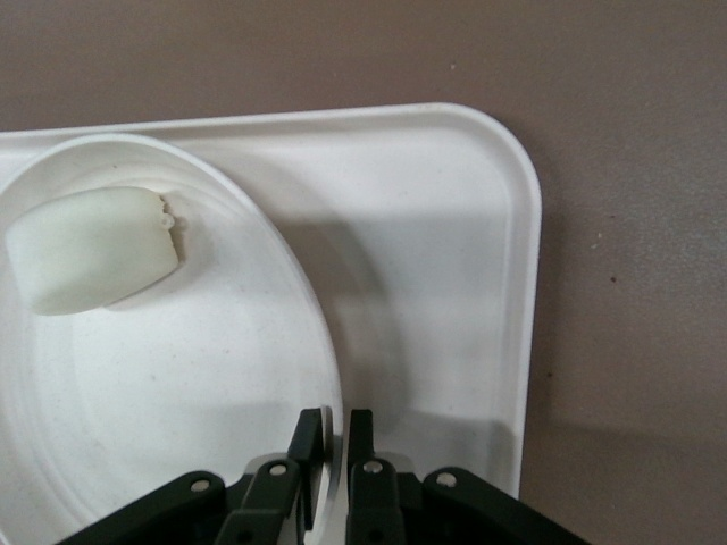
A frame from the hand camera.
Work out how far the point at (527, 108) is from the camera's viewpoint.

14.1 centimeters.

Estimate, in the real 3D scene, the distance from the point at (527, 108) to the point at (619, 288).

6.4 centimeters.

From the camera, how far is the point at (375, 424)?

16.1 centimeters.

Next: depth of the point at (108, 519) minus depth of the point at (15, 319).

-11.6 centimeters.

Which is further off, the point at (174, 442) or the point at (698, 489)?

The point at (174, 442).

